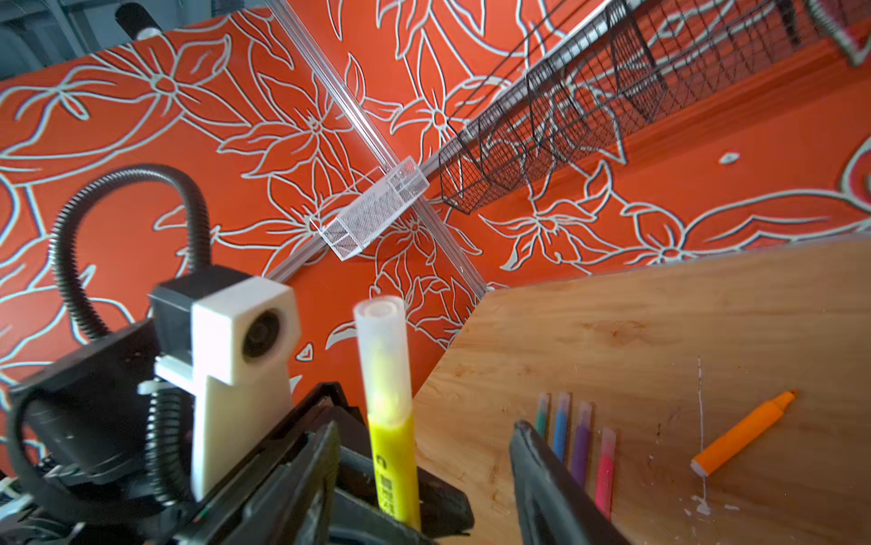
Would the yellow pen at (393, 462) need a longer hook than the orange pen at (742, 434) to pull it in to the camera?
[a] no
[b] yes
[a]
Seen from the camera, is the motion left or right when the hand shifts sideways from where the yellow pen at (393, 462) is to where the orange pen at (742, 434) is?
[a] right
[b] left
[a]
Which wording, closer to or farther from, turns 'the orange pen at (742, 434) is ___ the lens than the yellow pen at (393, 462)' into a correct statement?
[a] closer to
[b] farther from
[b]
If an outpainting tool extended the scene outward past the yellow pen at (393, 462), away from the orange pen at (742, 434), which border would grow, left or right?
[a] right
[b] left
[b]
